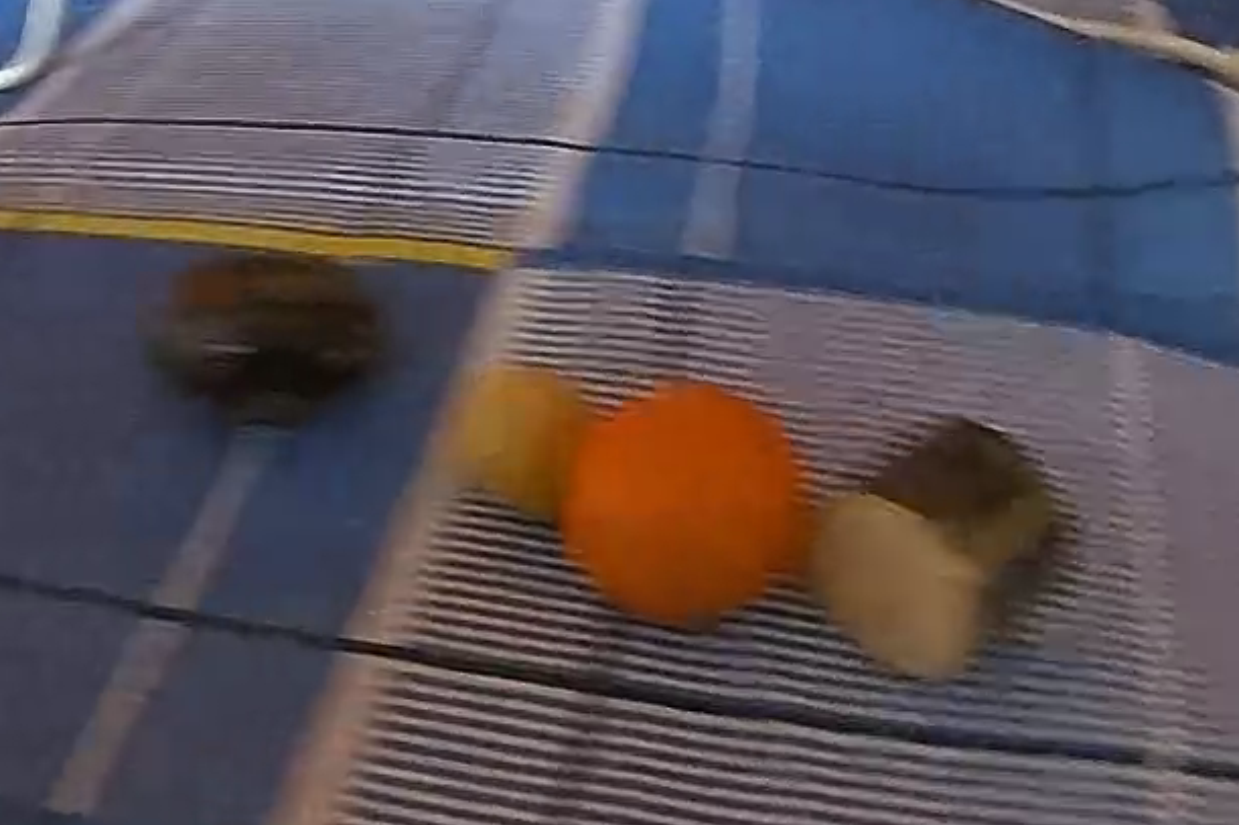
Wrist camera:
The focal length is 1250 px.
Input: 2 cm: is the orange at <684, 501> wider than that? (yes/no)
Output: yes
